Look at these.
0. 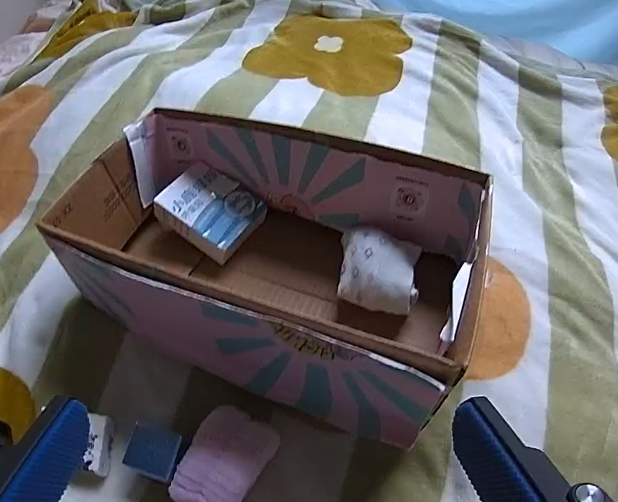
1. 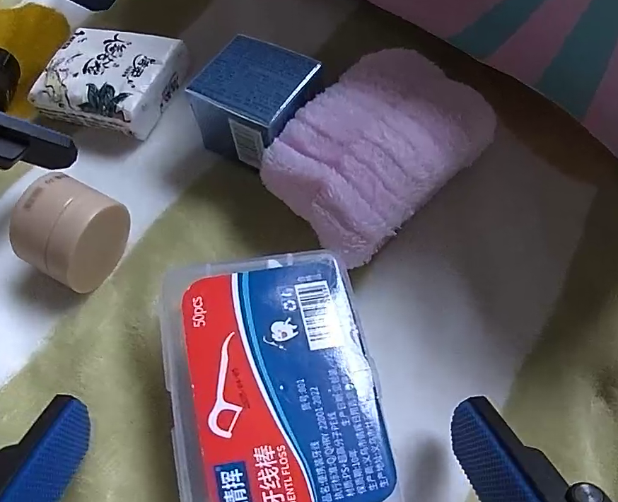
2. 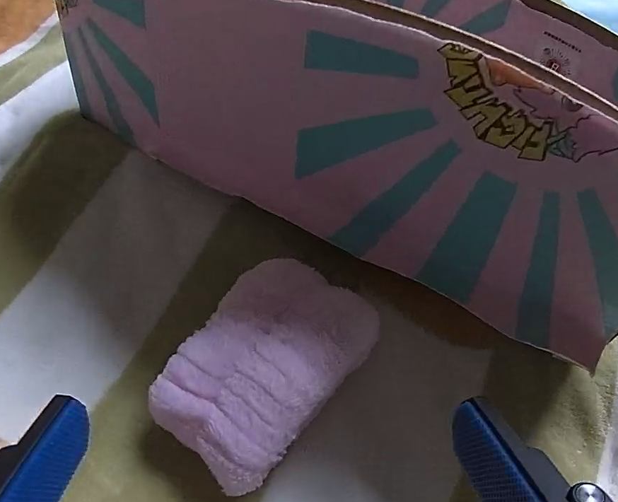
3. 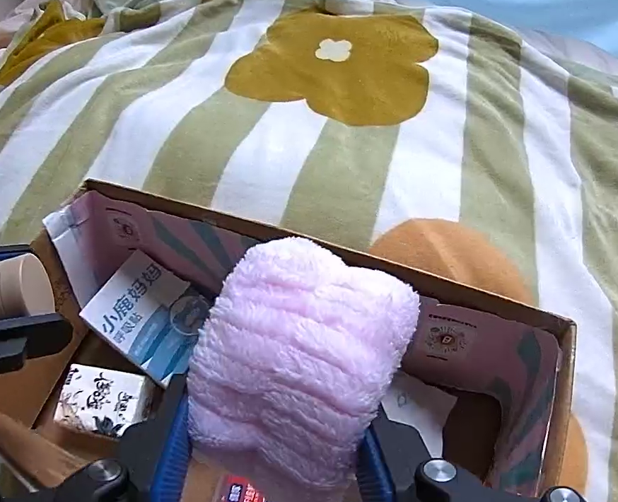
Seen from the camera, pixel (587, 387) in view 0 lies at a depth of 28 centimeters.
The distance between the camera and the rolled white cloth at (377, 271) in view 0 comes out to 32 centimeters.
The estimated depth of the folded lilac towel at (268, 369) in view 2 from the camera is 13 centimeters.
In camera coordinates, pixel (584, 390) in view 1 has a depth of 13 centimeters.
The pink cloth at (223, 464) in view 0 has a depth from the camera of 25 centimeters.
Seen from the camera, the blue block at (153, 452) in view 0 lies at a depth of 26 centimeters.
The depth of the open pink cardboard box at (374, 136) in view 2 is 15 centimeters.
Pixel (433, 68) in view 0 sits 59 centimeters from the camera.
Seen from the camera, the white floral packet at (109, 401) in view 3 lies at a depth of 25 centimeters.
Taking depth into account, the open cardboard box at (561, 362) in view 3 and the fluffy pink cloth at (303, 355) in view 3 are 14 centimeters apart.
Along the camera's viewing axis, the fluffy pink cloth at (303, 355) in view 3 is 10 centimeters out.
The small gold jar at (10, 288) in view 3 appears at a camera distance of 13 centimeters.
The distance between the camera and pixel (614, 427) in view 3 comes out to 22 centimeters.
